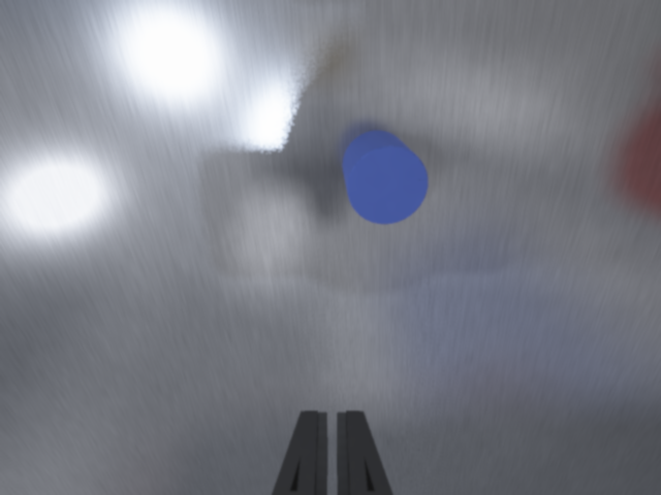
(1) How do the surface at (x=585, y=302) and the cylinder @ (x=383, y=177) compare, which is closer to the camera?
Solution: The cylinder @ (x=383, y=177).
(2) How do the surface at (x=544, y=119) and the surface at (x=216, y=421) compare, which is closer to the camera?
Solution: The surface at (x=544, y=119).
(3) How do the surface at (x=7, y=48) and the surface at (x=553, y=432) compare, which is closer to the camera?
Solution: The surface at (x=7, y=48).
